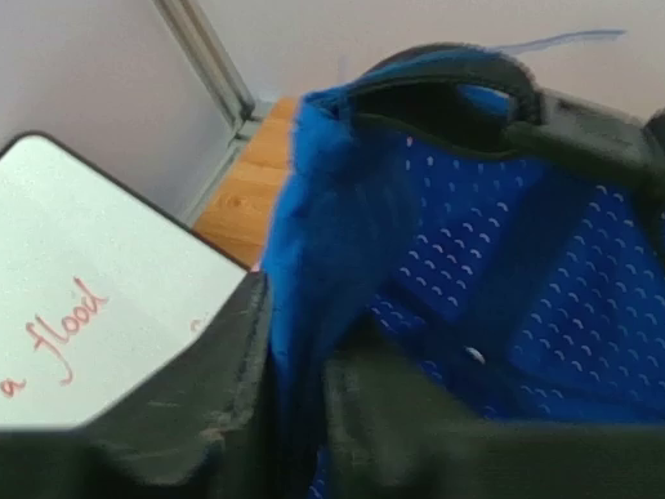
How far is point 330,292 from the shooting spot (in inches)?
4.58

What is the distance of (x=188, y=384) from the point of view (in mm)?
95

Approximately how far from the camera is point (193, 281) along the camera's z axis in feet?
2.478

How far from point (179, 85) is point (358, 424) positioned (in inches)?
35.16

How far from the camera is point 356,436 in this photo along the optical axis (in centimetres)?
8.1

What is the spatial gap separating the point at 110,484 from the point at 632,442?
0.98 inches

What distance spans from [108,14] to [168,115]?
14.1cm

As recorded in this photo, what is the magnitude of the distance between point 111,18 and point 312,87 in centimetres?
22.7

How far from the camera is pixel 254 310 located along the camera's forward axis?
124 millimetres

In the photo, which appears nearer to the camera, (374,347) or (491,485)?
(491,485)

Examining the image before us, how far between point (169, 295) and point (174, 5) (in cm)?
33.3

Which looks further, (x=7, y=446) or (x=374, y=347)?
(x=374, y=347)

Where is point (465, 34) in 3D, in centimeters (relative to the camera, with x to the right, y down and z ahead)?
(11.7, -19.0, 72.7)

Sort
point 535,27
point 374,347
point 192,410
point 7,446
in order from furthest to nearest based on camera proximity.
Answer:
point 535,27, point 374,347, point 192,410, point 7,446

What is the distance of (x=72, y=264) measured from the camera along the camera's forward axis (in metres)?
0.736

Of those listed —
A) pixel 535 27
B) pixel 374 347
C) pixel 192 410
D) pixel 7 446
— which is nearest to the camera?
pixel 7 446

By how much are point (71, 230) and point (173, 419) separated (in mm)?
700

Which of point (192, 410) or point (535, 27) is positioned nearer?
point (192, 410)

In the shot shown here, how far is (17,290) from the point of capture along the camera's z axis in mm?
716

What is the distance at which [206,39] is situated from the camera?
3.022 feet

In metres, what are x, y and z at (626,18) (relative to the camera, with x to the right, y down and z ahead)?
(0.223, -0.176, 0.630)

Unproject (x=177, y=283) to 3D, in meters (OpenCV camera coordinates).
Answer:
(-0.141, 0.030, 0.752)

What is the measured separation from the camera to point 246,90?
3.237 feet
